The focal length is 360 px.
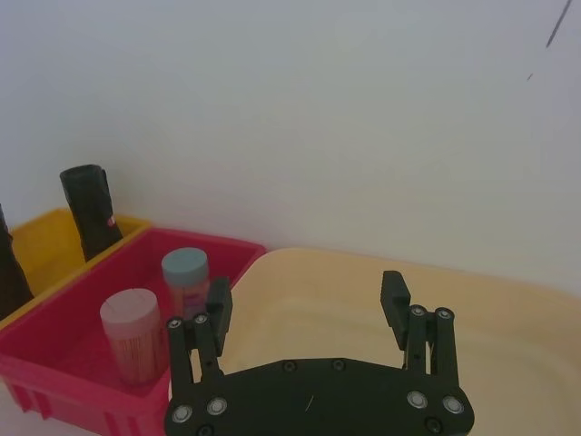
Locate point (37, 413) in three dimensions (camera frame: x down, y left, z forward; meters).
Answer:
(0.177, 0.230, 0.319)

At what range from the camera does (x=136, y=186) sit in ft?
1.70

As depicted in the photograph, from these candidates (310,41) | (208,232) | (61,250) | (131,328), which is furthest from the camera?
(61,250)

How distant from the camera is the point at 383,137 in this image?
1.185 feet

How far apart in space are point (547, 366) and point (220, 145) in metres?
0.44

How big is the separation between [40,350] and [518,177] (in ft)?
1.62

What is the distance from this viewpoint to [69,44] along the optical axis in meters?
0.44

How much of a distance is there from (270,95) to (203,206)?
0.18 m

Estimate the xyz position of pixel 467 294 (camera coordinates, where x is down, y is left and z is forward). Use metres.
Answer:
(0.085, -0.195, 0.395)

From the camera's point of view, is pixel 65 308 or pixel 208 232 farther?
pixel 208 232

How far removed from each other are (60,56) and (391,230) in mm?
467

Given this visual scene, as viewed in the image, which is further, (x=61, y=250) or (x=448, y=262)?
(x=61, y=250)

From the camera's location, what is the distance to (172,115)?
440 mm

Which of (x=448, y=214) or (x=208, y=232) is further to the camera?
(x=208, y=232)

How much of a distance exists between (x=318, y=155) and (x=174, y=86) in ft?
0.62

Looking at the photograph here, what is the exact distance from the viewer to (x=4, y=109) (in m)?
0.53

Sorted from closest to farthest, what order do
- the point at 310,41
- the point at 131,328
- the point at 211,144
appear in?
the point at 131,328 → the point at 310,41 → the point at 211,144

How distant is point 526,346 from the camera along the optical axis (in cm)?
38.4

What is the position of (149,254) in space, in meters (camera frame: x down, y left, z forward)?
(0.051, 0.199, 0.497)

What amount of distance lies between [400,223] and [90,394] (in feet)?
1.07

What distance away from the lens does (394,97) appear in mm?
340

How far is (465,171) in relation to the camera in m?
0.35

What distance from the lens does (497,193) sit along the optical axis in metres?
0.35
